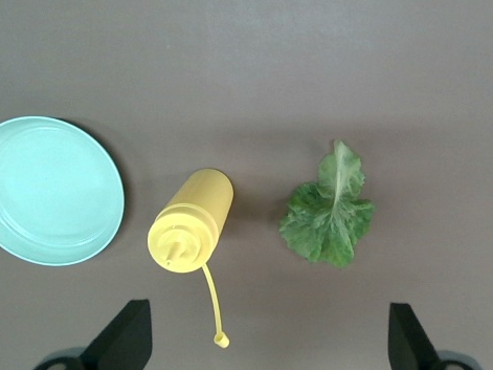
> If the robot visits the yellow squeeze bottle at (183, 236) first and then the leaf, which way does it travel between them, left or right?
Right.
> Suppose the picture is shown in a mirror. Does the leaf then appear on the right?
No.
> After a quarter turn to the left, which edge would the mint green plate at (43, 186) be closer to, the bottom or top?
Bottom.
